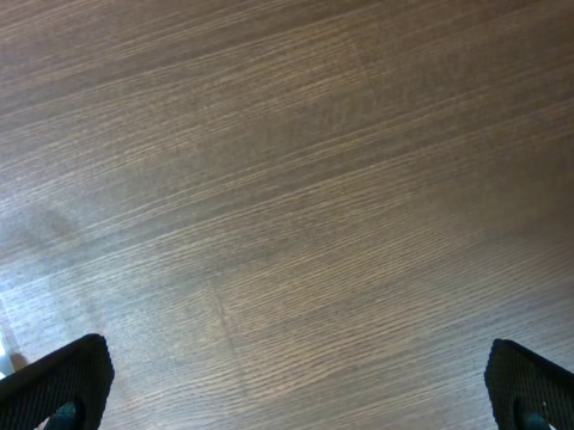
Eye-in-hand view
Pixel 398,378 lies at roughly 0.29 metres from the camera.
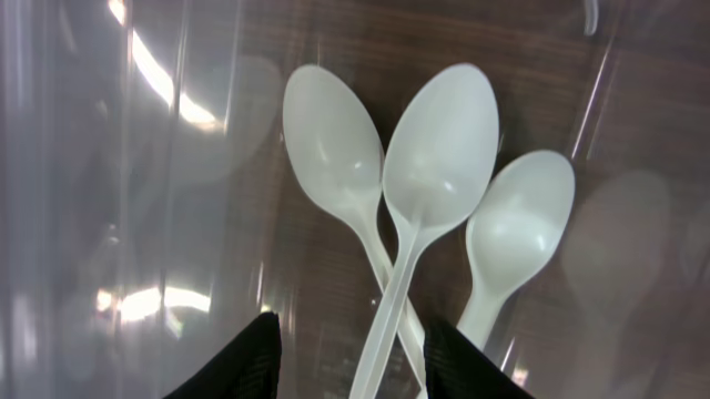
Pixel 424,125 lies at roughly 0.13 metres from the camera.
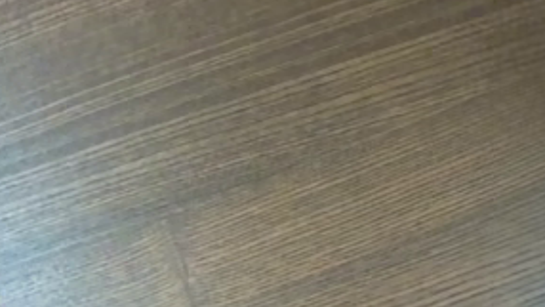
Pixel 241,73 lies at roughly 0.29 metres from the camera.
